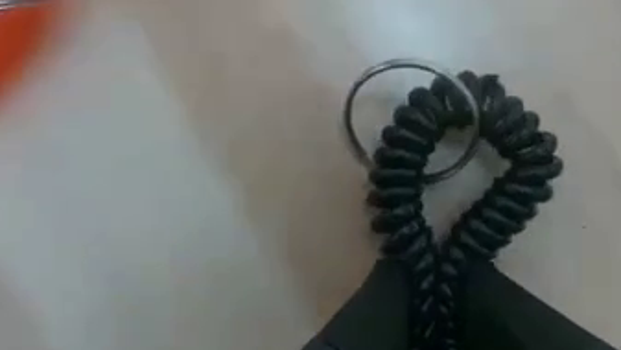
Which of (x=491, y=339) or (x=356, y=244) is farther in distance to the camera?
(x=356, y=244)

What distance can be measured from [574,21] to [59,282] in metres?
0.108

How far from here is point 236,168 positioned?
113 mm

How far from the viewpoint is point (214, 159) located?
11.4 centimetres

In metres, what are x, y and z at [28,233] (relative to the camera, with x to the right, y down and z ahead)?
(-0.051, 0.011, 0.114)

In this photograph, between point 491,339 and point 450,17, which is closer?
point 491,339

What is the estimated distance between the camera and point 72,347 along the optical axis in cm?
11.3

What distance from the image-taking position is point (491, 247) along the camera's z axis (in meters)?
0.105

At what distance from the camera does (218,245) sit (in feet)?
0.369

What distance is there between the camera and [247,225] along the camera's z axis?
112mm

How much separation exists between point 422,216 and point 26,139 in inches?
2.90

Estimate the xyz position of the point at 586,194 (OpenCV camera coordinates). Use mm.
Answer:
(53, 4, 110)

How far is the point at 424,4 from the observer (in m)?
0.114

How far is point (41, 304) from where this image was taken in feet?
0.372

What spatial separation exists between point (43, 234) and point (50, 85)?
27 millimetres

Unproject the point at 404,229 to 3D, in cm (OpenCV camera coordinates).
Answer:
(1.7, 1.0, 10.5)

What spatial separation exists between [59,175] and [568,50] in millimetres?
99

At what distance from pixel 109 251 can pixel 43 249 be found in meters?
0.012

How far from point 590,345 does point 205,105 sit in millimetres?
78

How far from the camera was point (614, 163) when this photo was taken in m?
0.110

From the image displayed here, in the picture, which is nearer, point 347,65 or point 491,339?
point 491,339
